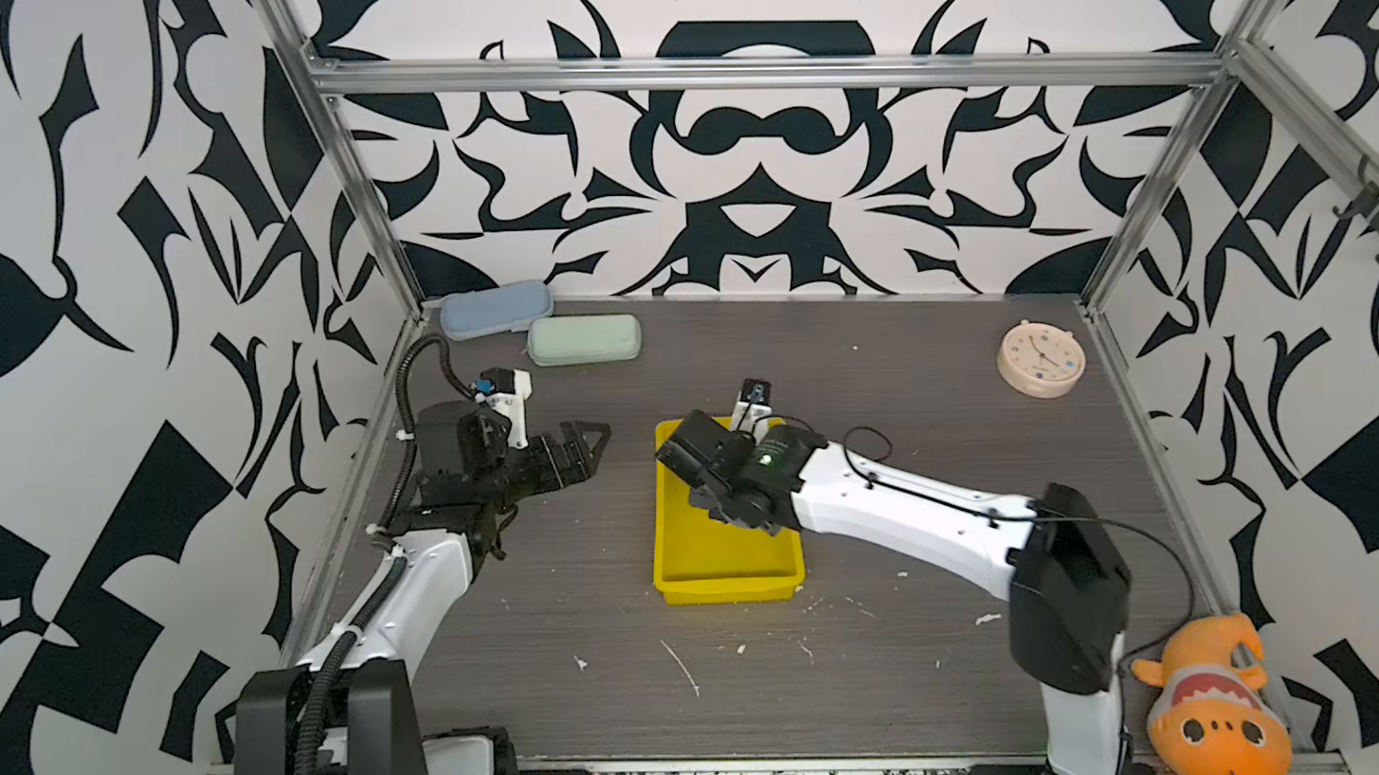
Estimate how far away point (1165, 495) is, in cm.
103.8
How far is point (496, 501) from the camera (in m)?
0.731
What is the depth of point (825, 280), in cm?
125.1
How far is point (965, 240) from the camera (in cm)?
119.3
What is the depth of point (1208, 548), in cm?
99.9
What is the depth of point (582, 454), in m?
0.778
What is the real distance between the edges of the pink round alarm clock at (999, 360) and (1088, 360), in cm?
14.0
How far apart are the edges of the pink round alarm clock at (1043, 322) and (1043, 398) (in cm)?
13.4
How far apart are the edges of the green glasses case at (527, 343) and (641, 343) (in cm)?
18.2
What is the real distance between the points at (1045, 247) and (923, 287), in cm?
20.7
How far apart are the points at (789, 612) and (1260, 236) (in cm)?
75.9
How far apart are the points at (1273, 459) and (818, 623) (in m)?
0.594
